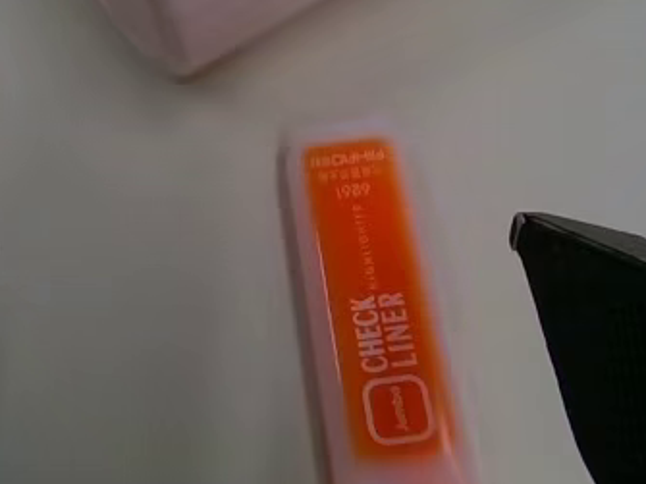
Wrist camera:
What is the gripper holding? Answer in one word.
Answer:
Nothing
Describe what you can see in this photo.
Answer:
A highlighter with an orange label and pale printing lies on a plain, light greyish surface. Part of a pale pinkish object shows at the top left, and a dark pointed shape comes in from the right edge. The picture is dim and a little blurry.
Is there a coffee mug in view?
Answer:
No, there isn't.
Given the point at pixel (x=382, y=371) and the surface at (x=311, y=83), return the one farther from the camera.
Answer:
The surface at (x=311, y=83).
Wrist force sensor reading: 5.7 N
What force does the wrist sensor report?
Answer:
5.7 N
